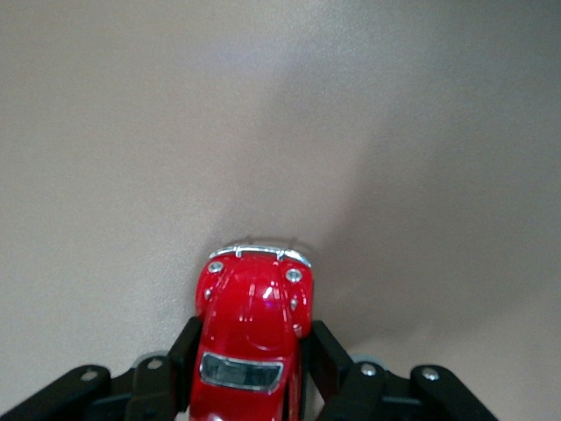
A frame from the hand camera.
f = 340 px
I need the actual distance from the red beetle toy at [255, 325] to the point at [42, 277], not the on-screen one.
115 millimetres

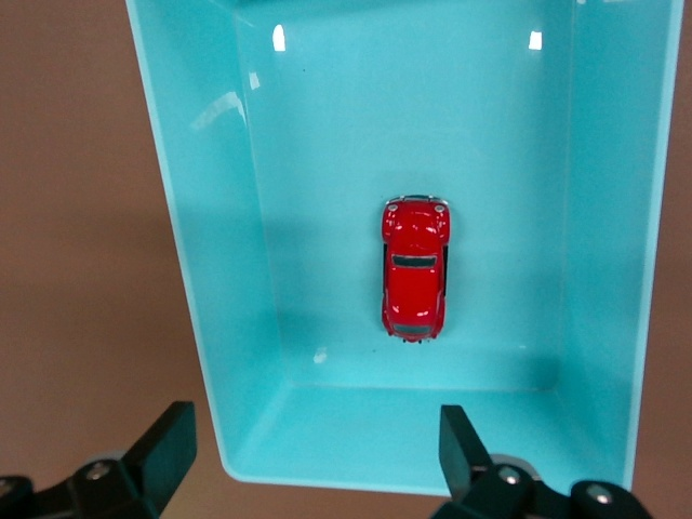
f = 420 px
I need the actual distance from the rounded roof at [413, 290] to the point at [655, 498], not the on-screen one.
266 millimetres

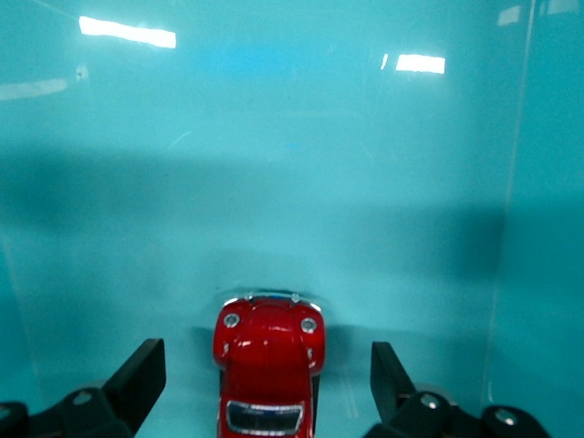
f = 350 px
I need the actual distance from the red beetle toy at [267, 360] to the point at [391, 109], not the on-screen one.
110 millimetres

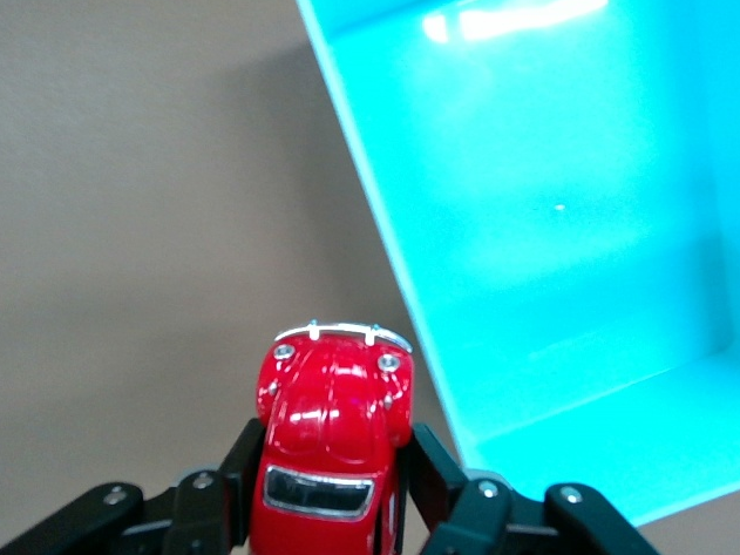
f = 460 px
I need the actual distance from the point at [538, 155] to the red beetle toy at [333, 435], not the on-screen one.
242 millimetres

